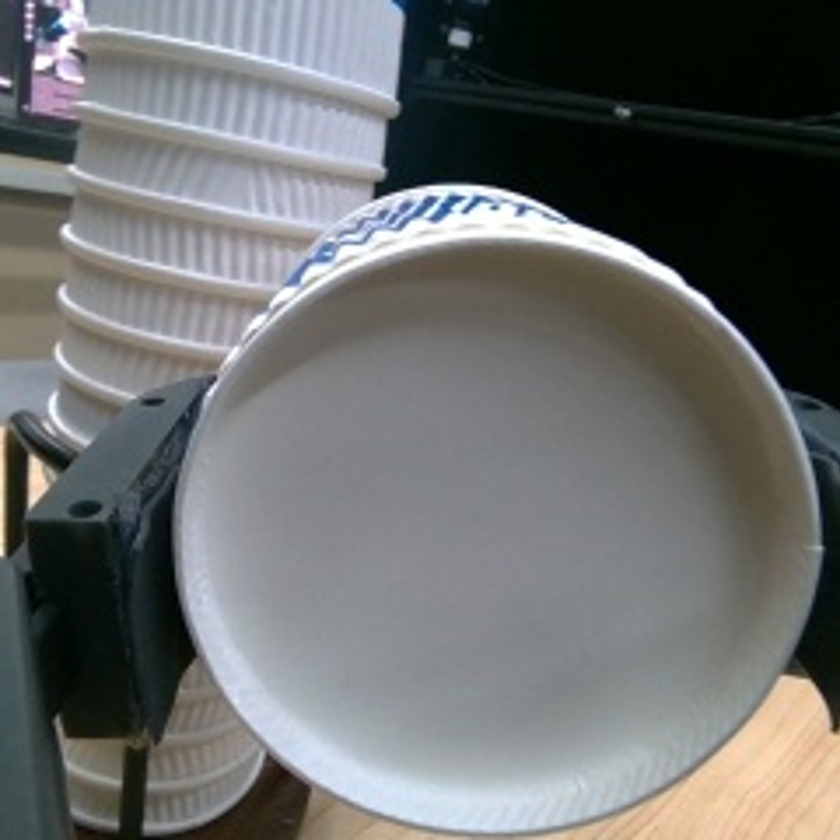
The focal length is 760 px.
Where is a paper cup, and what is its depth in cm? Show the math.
Position in the image: (498, 530)
Endpoints: (232, 353), (756, 703)
Span in the image = √((756 - 232)² + (703 - 353)²) = 630 px
Real span ≈ 6.6 cm
Depth = focal length × real span / span in the image = 760 × 6.6 / 630 = 8.0 cm
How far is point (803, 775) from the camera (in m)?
0.333
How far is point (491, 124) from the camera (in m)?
1.411
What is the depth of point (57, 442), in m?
0.185
